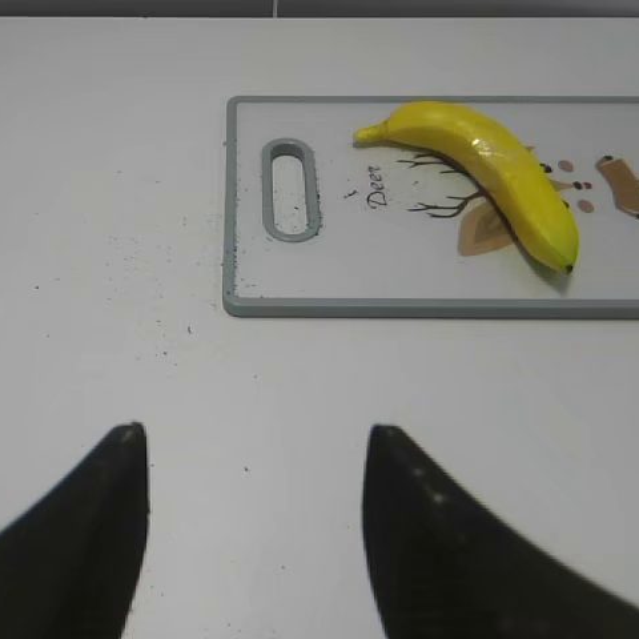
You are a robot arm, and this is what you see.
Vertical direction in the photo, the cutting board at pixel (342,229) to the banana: up.
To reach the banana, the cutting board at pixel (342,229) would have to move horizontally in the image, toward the right.
